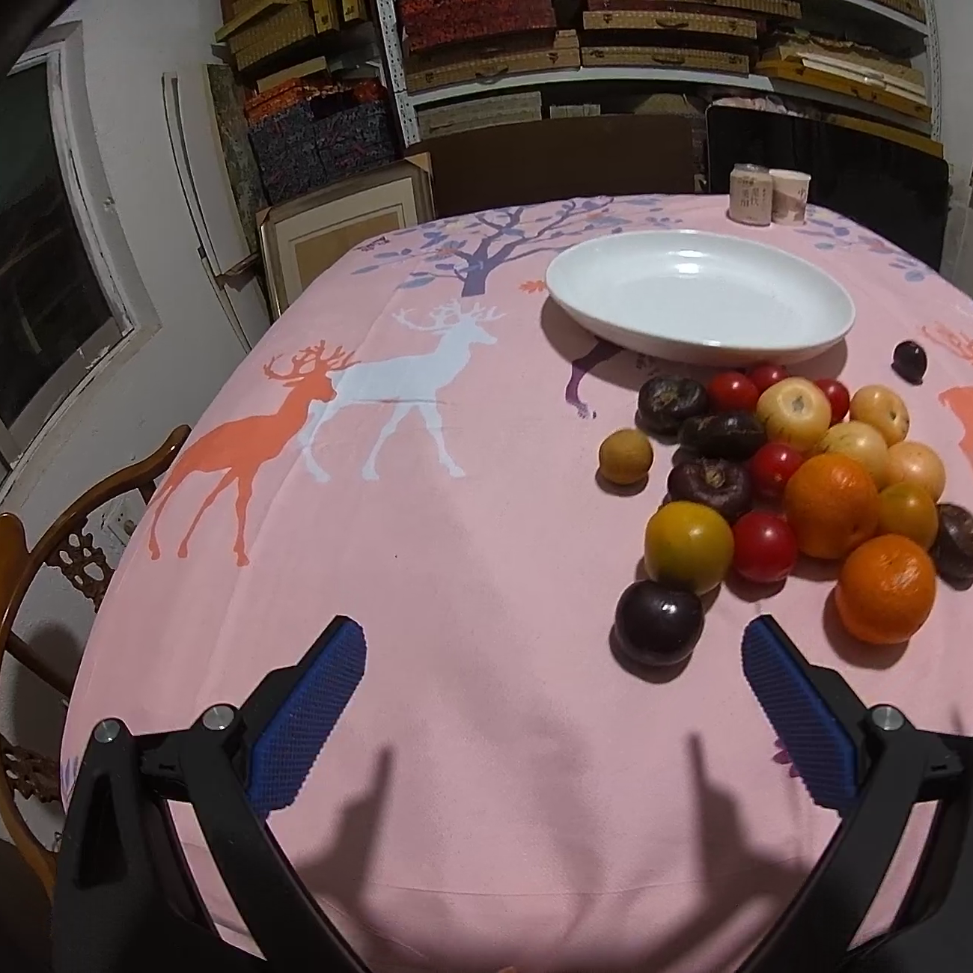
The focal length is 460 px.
Q1. Could you tell me whether the small yellow fruit at column 627, row 454 would fit into a gap 0.44 in wide? Yes or no?
A1. no

Q2. Which is nearest the camera out of the small yellow fruit at column 627, row 454 and the yellow-green fruit at column 690, row 538?
A2. yellow-green fruit

Q3. Which is further into the scene, the paper cup at column 790, row 197 or the white oval plate?
A3. paper cup

